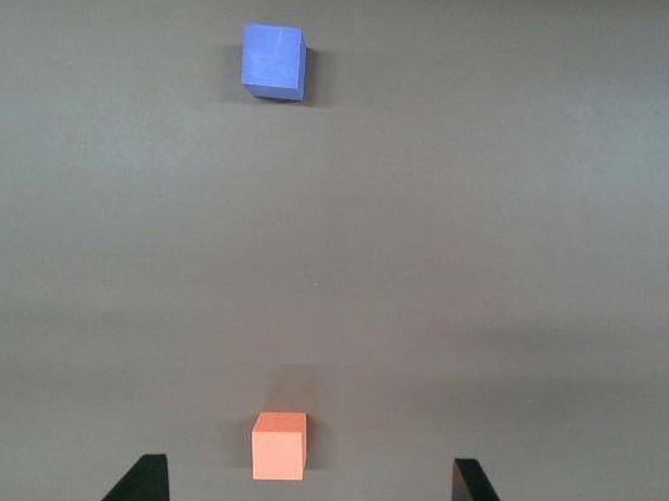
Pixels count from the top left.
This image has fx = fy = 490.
Would a leftward move of the gripper carry it toward the blue block located at [272, 73]? Return JSON.
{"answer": true}
In this photo, is the gripper on the left or the right side of the orange block located at [281, 432]? Return JSON.
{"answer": "right"}
As seen in the frame, should the blue block located at [272, 73] be carried up or down to reach the orange block located at [281, 432]? Return JSON.
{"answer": "down"}
